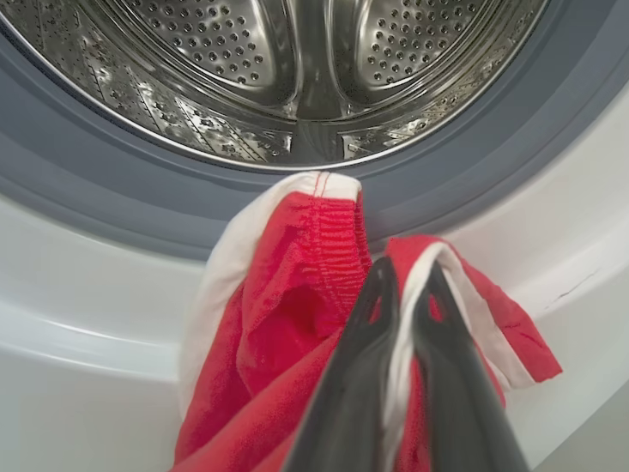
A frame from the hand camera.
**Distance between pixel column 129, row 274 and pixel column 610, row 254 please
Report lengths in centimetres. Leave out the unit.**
25.9

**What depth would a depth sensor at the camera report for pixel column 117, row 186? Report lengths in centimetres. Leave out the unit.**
23.3

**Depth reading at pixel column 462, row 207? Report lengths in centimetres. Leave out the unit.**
20.9

